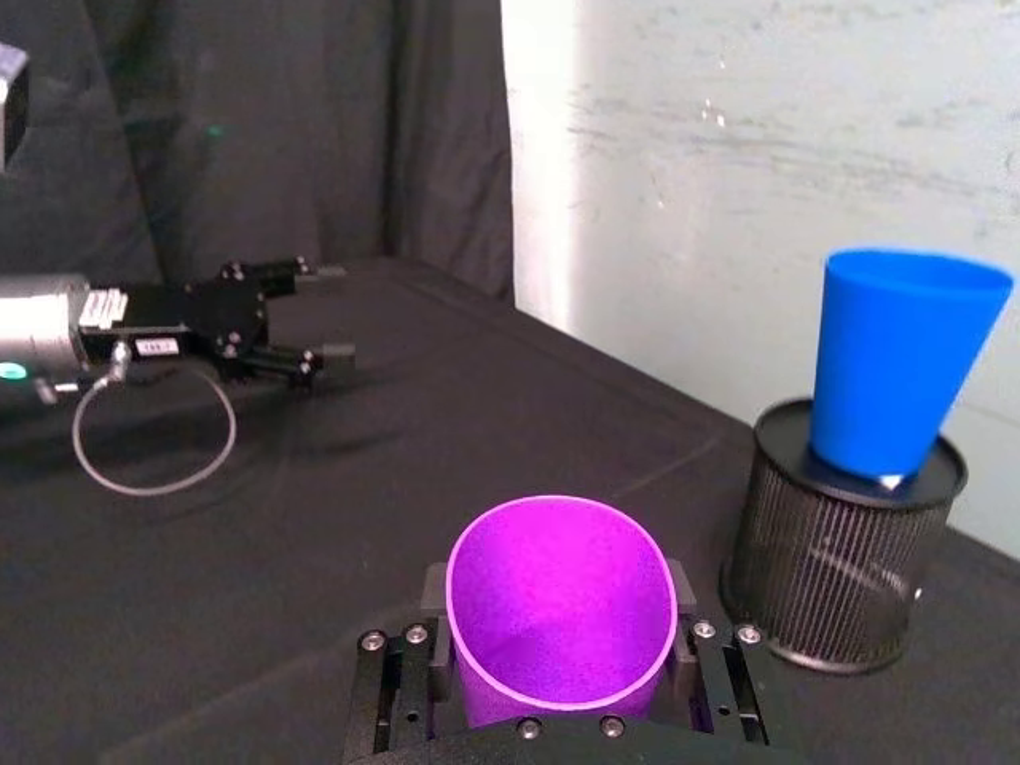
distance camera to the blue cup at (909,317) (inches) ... 8.6
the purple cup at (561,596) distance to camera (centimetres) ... 17.1
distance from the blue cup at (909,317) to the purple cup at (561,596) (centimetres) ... 15.8
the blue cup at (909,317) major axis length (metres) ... 0.095
